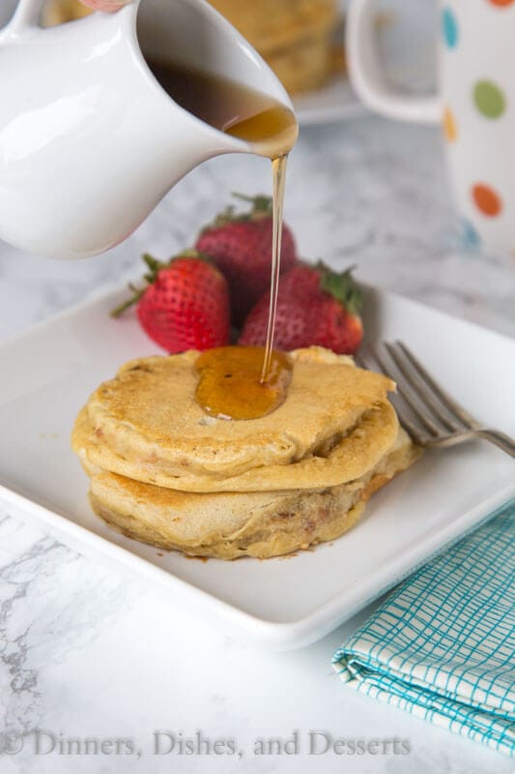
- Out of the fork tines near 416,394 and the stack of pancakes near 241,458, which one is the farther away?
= fork tines
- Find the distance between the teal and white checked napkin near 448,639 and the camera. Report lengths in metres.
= 0.44
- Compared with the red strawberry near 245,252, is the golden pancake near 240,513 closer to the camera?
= yes
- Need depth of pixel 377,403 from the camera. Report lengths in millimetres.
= 498
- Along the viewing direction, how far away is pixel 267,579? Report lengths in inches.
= 18
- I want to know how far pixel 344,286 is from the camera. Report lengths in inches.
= 23
